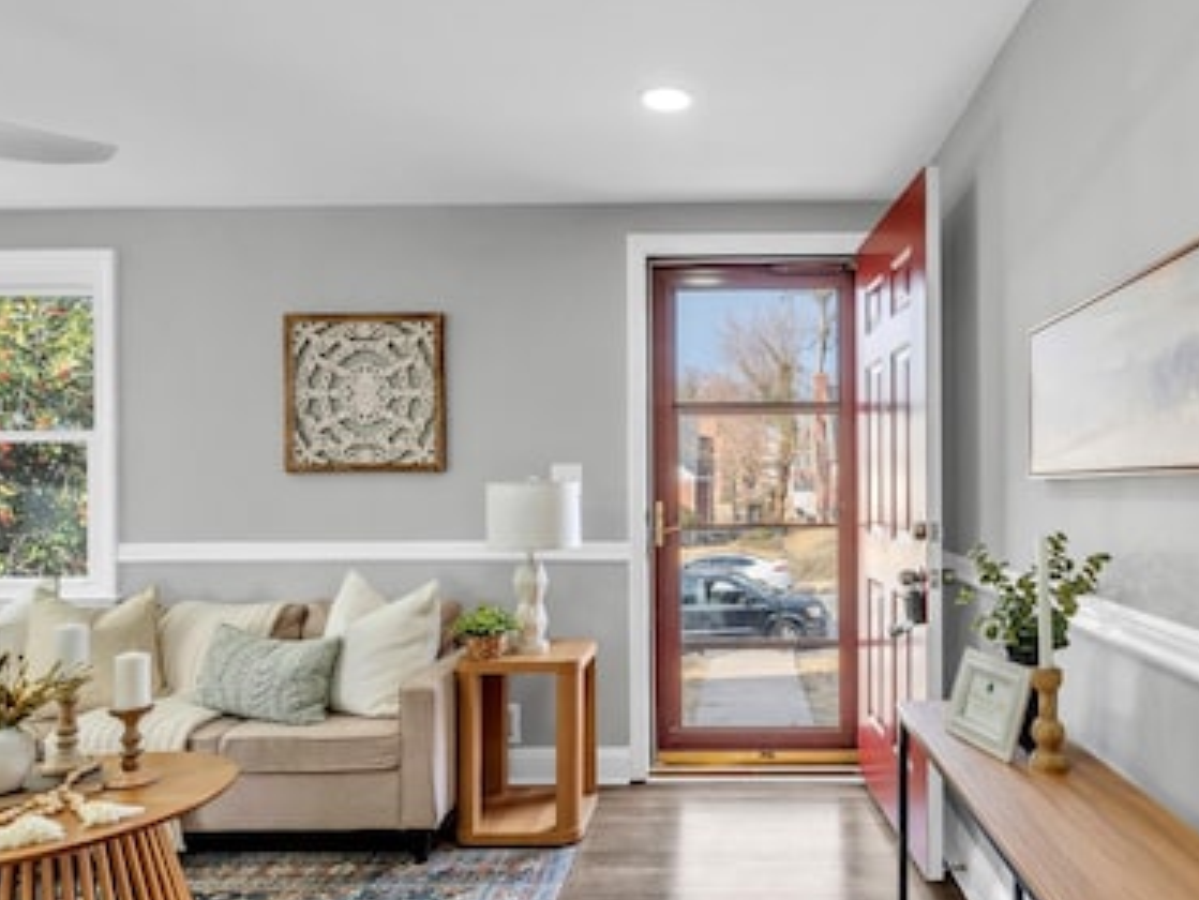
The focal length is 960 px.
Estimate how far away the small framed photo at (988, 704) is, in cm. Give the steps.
Opposite edges: (1002, 656), (976, 748)
Real size ≈ 18.8 cm
Size in the image = √((1002 − 976)² + (748 − 656)²) = 96 px
Distance = focal length × real size / size in the image = 960 × 18.8 / 96 = 188.0 cm
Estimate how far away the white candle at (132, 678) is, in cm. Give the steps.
Opposite edges: (132, 650), (132, 711)
Real size ≈ 15.3 cm
Size in the image = 711 − 650 = 61 px
Distance = focal length × real size / size in the image = 960 × 15.3 / 61 = 240.8 cm
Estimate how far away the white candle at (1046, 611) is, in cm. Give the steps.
Opposite edges: (1043, 537), (1046, 669)
Real size ≈ 24.3 cm
Size in the image = √((1046 − 1043)² + (669 − 537)²) = 132 px
Distance = focal length × real size / size in the image = 960 × 24.3 / 132 = 176.7 cm
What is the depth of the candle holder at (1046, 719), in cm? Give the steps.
Opposite edges: (1049, 665), (1049, 774)
Real size ≈ 19.8 cm
Size in the image = 774 − 665 = 109 px
Distance = focal length × real size / size in the image = 960 × 19.8 / 109 = 174.4 cm
